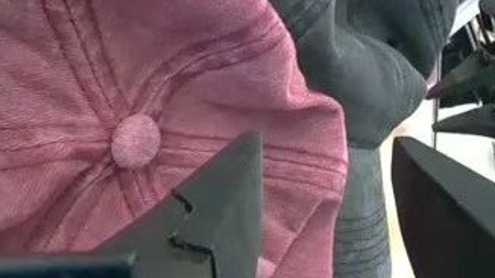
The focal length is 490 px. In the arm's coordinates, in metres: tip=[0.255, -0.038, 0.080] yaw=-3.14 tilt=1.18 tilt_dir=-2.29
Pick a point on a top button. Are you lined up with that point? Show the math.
Top button: at (135, 142)
Spot straight below the gripper: (134, 184)
Error right in the image ~ -0.006 m
Error up in the image ~ 0.010 m
Image right, in the arm's axes = (cos(yaw), sin(yaw)) = (cos(-3.14), sin(-3.14)) = (-1.000, -0.002)
Image up, in the arm's axes = (-sin(yaw), cos(yaw)) = (0.002, -1.000)
Move = error right * image right + error up * image up = -0.006 * (-1.000, -0.002) + 0.010 * (0.002, -1.000) = (0.006, -0.010) m
Goal = tip + move = (0.255, -0.038) + (0.006, -0.010) = (0.261, -0.048) m
Length of the move = sqrt(0.006**2 + (-0.010)**2) = 0.012 m
Lined up (within 0.02 m)? 0.012 < 0.02, so yes
